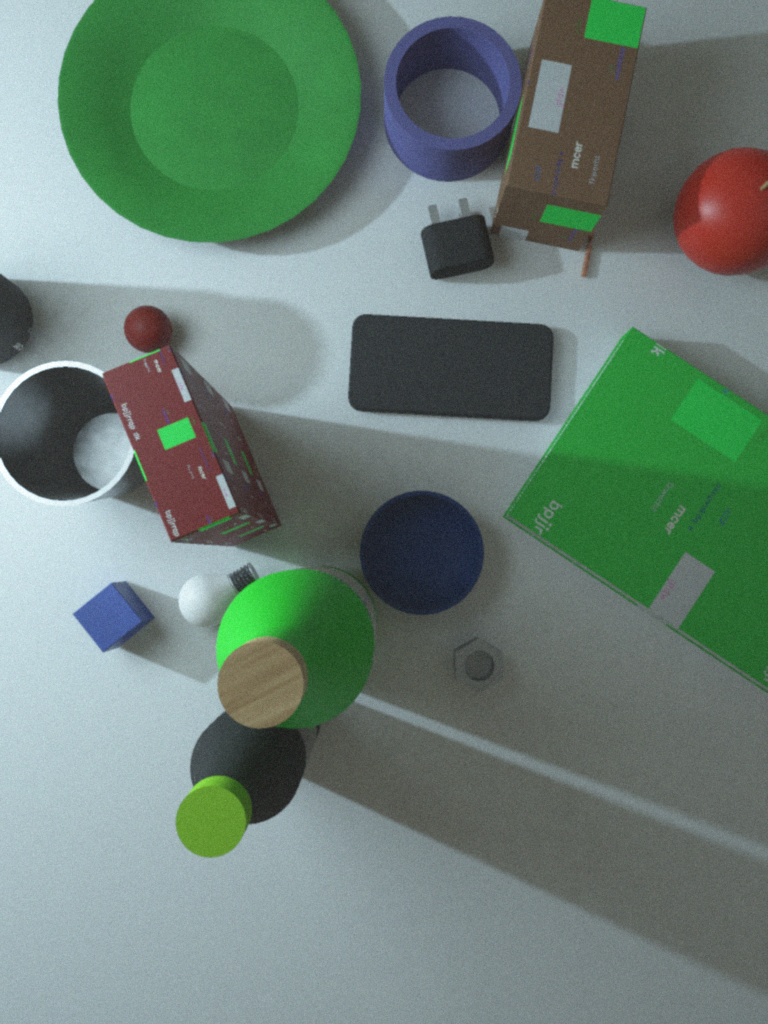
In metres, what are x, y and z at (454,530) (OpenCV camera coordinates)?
(0.049, 0.013, 0.591)

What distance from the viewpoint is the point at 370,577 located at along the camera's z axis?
0.573 meters

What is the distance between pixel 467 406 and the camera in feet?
1.952

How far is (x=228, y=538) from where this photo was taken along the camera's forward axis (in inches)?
20.72

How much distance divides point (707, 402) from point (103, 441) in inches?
16.46

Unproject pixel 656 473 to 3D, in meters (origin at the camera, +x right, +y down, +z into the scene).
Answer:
(0.184, -0.026, 0.574)

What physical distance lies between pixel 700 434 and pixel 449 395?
172 mm

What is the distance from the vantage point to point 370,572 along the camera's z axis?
0.577 meters

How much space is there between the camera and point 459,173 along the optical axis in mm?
600

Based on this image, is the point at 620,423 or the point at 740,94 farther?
the point at 740,94

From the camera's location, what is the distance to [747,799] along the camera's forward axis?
58.9 centimetres

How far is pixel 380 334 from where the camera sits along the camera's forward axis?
0.598m

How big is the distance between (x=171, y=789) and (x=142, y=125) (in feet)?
1.545

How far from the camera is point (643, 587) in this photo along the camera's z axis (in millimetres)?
569

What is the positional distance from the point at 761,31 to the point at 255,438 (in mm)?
472

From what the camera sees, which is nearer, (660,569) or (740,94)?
(660,569)
